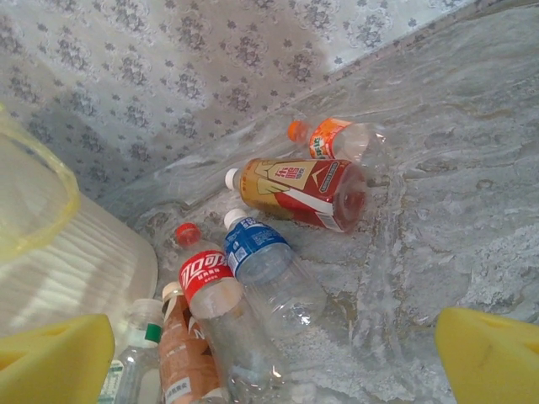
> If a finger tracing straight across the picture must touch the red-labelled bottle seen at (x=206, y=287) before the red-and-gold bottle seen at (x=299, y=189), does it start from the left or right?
left
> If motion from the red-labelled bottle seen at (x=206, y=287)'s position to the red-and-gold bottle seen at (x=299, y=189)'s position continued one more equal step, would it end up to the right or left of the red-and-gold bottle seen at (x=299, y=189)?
right
